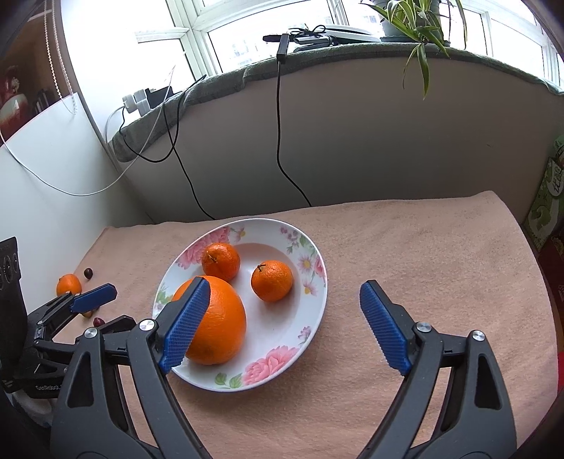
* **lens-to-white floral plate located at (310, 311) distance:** 153 mm
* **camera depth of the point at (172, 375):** 156 mm
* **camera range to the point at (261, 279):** 177 mm
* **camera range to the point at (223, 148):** 386 mm
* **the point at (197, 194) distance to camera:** 477 mm
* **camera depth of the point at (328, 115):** 317 mm
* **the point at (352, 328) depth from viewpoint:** 157 mm
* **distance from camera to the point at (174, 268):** 223 mm
